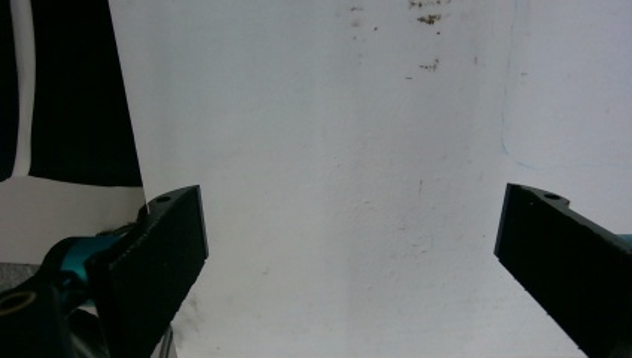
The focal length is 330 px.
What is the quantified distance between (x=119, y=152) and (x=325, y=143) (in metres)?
0.259

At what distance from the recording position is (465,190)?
0.274 metres

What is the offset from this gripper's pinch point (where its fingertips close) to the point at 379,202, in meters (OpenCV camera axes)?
(0.046, 0.014, 0.166)

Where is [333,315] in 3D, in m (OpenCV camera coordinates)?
(0.017, 0.132, 0.311)

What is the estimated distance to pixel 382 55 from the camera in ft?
0.808

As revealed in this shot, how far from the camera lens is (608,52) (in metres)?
0.242

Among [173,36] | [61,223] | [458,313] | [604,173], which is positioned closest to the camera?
[173,36]

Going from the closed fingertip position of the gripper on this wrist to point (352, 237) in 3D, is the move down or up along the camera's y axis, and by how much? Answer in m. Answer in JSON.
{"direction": "down", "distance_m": 0.046}

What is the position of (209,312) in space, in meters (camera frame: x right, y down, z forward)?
(-0.103, 0.131, 0.314)

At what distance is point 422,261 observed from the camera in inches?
11.53

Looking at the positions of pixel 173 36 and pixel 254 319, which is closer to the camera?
pixel 173 36

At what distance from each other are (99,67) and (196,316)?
26.3cm

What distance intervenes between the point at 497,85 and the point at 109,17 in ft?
1.067

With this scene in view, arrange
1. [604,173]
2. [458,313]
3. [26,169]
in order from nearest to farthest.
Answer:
[604,173] < [458,313] < [26,169]

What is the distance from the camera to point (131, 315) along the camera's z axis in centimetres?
6.3

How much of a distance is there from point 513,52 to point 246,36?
0.665 ft

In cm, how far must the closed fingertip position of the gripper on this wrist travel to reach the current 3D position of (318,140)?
15.7

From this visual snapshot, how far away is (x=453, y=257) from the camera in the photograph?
0.955 ft

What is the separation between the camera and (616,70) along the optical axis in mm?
246

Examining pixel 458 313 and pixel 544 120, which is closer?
pixel 544 120

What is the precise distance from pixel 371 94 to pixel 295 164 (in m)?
0.083

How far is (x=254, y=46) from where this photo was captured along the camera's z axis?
0.247m

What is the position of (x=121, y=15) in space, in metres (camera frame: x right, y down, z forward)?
(-0.148, -0.124, 0.244)

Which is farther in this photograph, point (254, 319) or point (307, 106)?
point (254, 319)

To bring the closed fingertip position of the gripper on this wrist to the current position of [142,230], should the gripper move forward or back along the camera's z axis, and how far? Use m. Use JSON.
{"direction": "back", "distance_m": 0.042}

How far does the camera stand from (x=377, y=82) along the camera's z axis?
0.826 ft

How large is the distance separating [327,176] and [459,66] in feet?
0.440
